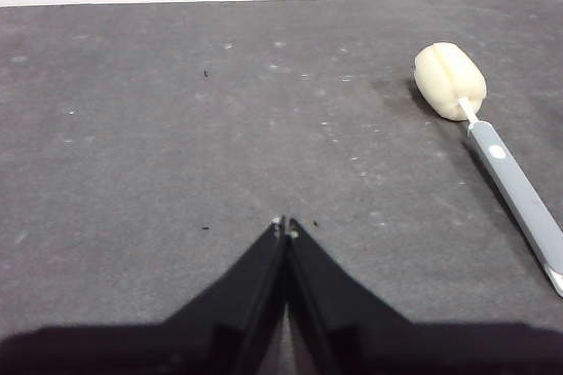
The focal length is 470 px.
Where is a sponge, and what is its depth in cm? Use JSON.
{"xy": [447, 77], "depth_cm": 41.2}
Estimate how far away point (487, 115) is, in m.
0.44
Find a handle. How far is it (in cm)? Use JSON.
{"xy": [561, 263], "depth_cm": 27.0}
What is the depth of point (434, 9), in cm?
71.5
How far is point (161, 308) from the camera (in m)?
0.25
